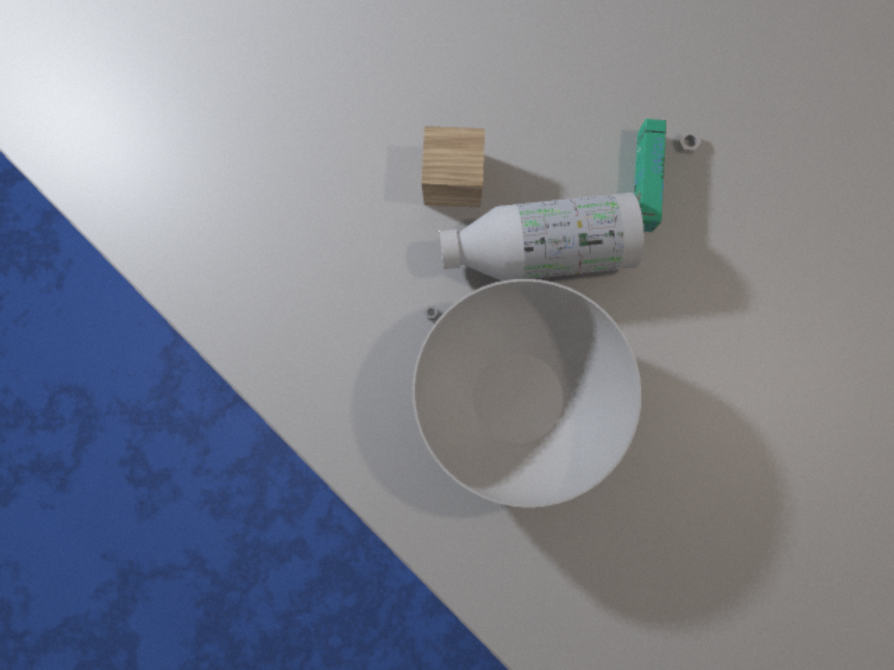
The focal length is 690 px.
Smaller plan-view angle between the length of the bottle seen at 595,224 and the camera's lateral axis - 6 deg
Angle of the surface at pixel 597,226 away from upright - 84 deg
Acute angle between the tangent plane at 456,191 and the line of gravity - 1 deg
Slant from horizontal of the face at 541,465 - 41 deg
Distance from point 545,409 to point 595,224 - 14.9 cm
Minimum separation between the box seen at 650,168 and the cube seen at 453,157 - 12.6 cm
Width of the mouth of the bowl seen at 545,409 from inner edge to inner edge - 15.5 cm
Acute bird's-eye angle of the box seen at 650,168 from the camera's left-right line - 84 deg
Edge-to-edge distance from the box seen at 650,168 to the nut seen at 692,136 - 1.6 cm
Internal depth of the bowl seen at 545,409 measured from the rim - 6.9 cm
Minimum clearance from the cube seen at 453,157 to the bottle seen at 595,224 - 1.5 cm
